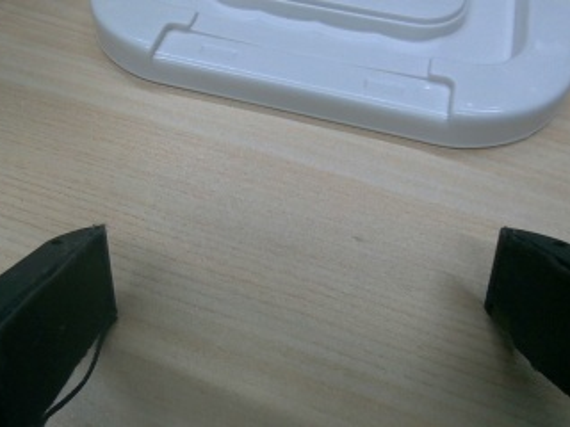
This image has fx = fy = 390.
Hey, which is nearer the camera, the point at (533, 166) or the point at (307, 358)?
Answer: Of the point at (533, 166) and the point at (307, 358), the shallower in depth is the point at (307, 358).
Which is further into the scene, the point at (180, 230) or the point at (510, 267)?
Answer: Ranking the point at (180, 230) and the point at (510, 267) by depth, the farther comes out as the point at (180, 230).
How far does the camera sit from the point at (227, 77)?
Answer: The camera sees the point at (227, 77) at a depth of 0.120 m.
What distance is the point at (408, 93) from the camera at?
Answer: The point at (408, 93) is at a depth of 0.117 m.
Estimate depth: the point at (362, 305).
Answer: The distance between the lens and the point at (362, 305) is 0.098 m.
distance the point at (307, 358) and the point at (362, 305)
Answer: Taking depth into account, the point at (307, 358) and the point at (362, 305) are 0.019 m apart.
